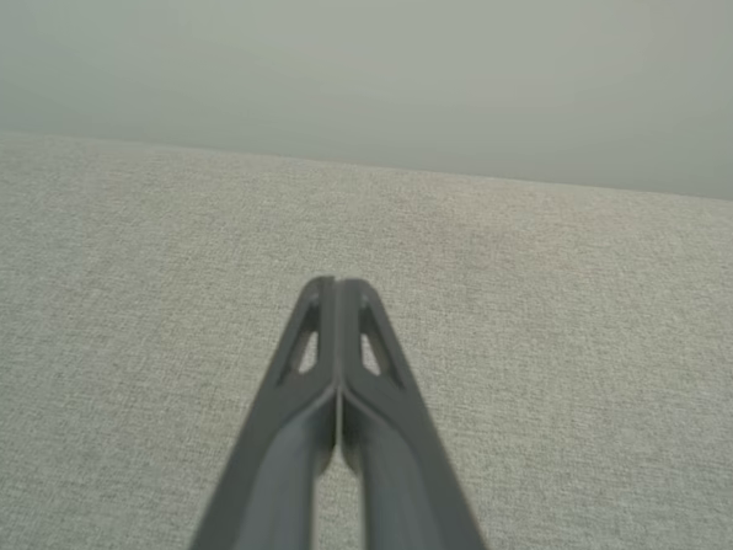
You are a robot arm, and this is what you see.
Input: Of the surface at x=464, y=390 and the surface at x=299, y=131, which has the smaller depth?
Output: surface at x=464, y=390
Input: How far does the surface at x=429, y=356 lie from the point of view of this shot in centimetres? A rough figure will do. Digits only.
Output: 30
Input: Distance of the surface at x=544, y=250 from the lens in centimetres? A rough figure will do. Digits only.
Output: 38
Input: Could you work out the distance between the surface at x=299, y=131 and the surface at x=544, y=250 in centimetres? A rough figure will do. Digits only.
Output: 38
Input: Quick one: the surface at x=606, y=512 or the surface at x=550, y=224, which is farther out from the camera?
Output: surface at x=550, y=224
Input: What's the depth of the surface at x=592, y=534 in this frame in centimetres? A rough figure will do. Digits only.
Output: 24
